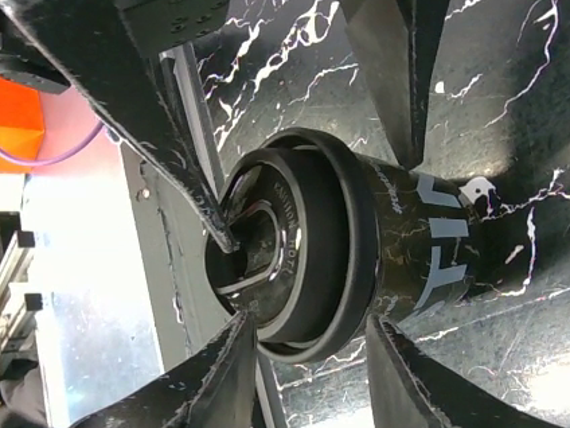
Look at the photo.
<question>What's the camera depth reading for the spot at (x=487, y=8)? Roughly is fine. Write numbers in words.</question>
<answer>twenty-four centimetres</answer>
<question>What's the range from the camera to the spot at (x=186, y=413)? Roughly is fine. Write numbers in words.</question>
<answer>eight centimetres</answer>
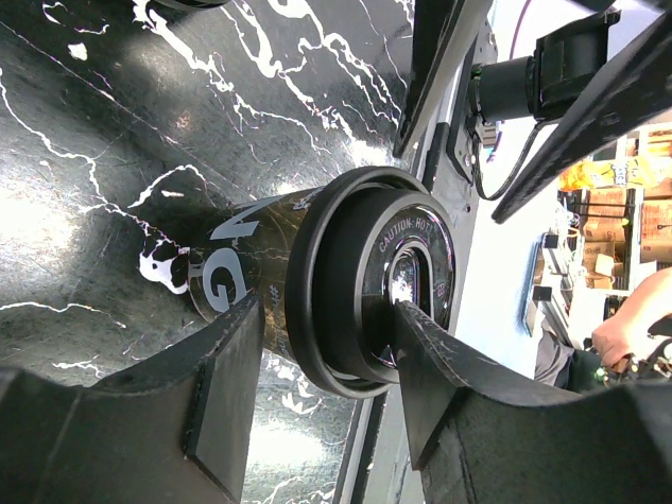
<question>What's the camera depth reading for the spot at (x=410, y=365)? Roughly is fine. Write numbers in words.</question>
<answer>twelve centimetres</answer>
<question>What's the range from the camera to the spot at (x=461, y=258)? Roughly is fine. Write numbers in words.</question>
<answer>forty-seven centimetres</answer>
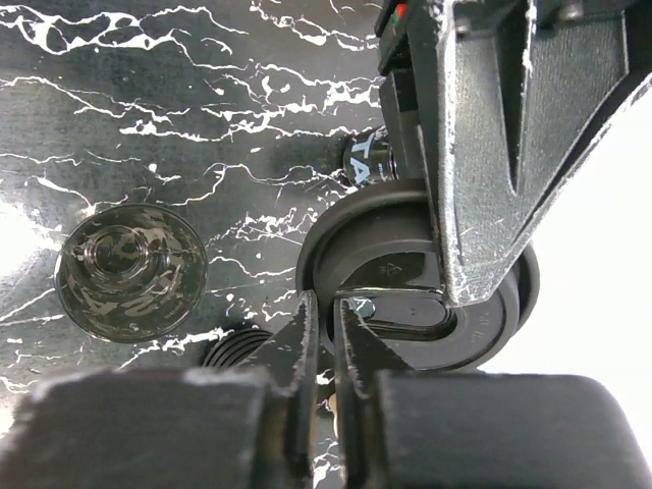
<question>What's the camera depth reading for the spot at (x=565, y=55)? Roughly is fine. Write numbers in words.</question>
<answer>eleven centimetres</answer>
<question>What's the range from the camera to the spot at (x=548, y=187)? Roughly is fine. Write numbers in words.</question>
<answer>eleven centimetres</answer>
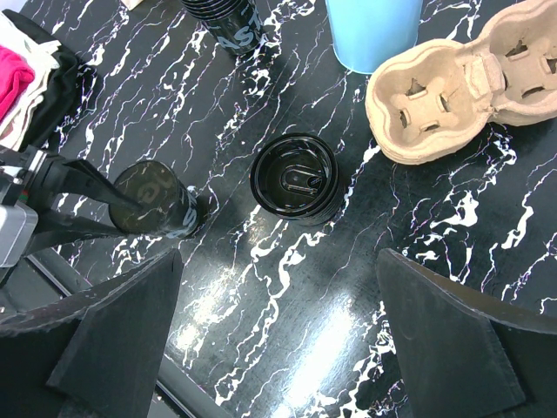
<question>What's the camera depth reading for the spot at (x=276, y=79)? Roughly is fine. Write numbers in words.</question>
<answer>forty-seven centimetres</answer>
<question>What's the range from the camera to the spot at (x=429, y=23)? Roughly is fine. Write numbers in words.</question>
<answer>forty-two centimetres</answer>
